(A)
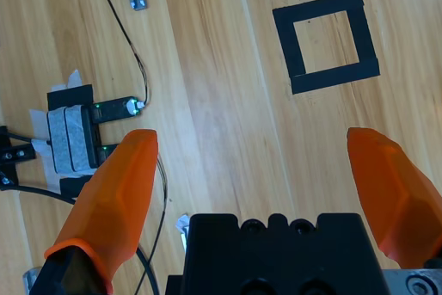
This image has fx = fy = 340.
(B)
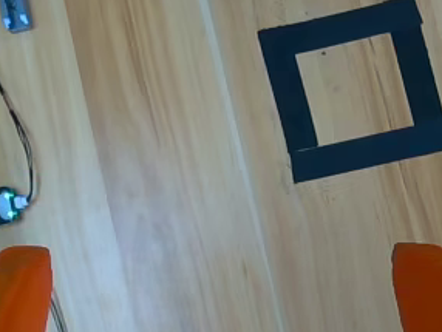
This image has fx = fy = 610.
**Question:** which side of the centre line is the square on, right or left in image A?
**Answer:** right

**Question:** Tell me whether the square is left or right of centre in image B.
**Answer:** right

